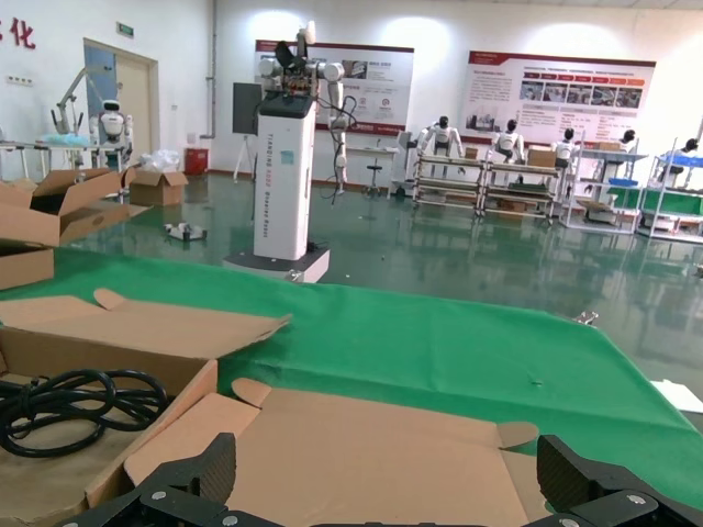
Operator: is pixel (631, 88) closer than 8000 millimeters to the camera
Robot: Yes.
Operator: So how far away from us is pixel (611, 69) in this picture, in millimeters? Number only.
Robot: 5994
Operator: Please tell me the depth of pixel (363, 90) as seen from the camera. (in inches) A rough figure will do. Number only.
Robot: 258
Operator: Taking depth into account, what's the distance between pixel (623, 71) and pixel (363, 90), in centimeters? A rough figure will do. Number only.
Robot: 369
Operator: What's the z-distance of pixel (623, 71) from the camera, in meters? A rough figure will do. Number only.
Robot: 5.97
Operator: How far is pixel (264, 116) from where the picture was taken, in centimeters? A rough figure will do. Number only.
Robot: 242
